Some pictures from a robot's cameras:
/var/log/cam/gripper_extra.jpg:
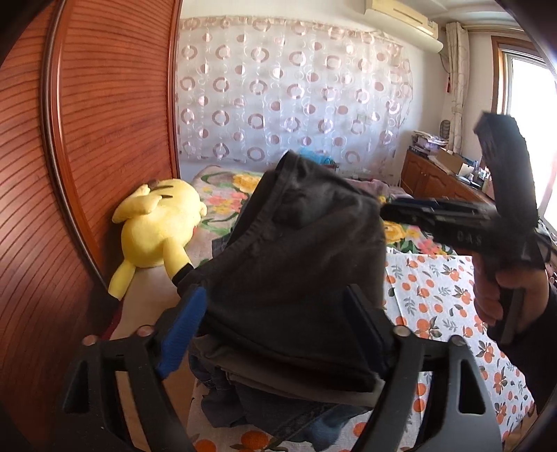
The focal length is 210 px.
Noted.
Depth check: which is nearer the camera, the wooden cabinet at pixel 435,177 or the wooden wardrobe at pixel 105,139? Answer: wooden wardrobe
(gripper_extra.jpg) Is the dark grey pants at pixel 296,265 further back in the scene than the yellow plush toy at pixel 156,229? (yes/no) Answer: No.
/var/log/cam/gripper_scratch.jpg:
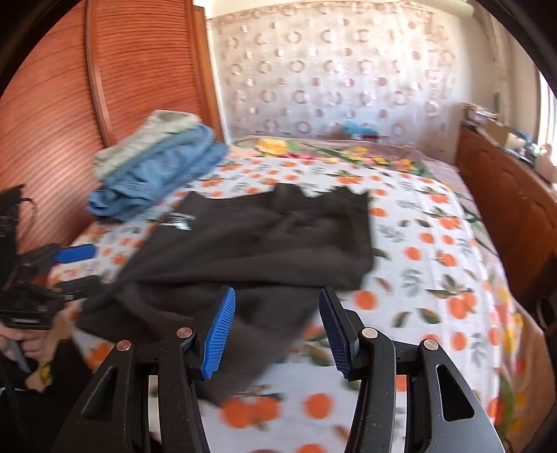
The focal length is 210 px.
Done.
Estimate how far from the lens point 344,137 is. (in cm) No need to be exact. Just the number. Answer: 172
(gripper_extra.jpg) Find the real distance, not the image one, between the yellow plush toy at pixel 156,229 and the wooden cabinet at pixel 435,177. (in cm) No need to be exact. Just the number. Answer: 209
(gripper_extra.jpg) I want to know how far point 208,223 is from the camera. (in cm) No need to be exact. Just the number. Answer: 79
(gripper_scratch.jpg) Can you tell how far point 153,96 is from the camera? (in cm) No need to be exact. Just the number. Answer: 77
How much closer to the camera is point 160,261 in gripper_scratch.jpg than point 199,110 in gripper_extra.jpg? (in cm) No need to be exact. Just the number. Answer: 141
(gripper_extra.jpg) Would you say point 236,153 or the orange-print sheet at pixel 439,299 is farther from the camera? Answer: point 236,153
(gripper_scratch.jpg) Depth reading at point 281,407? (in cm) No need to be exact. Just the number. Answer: 12
